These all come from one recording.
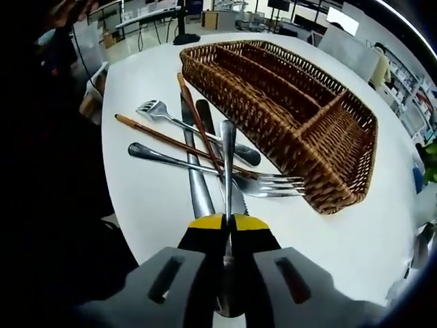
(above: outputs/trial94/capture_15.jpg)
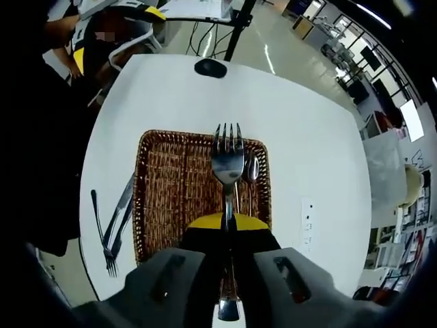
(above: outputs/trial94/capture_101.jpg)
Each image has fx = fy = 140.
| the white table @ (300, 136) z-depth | 16.2 inches |
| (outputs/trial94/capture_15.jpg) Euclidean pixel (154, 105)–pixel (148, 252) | 7.2 inches |
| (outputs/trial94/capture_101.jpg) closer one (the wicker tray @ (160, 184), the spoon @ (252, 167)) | the wicker tray |
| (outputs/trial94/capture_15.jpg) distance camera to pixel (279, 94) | 7.8 inches |
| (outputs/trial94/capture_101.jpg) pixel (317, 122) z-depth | 18.3 inches |
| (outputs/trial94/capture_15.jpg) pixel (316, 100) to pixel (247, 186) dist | 8.6 inches |
